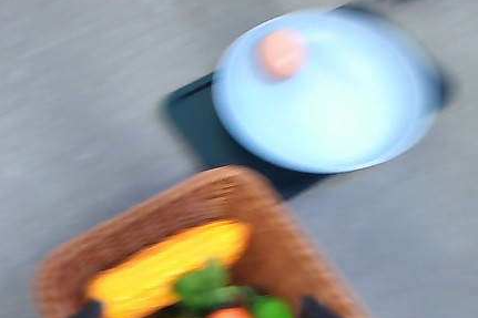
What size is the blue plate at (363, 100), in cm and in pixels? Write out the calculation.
Actual size ≈ 23.6 cm
Edge pixels: (214, 98), (436, 85)
Size in the image = √((436 − 214)² + (98 − 85)²) = 222 px
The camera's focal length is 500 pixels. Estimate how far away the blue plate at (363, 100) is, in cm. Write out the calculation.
Depth = focal length × actual size / size in the image = 500 × 23.6 / 222 = 53.2 cm
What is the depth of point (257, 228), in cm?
42.2
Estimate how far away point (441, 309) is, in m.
0.424
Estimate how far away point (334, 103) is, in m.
0.529
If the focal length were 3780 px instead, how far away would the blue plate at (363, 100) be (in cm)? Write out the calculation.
Depth = focal length × actual size / size in the image = 3780 × 23.6 / 222 = 401.8 cm
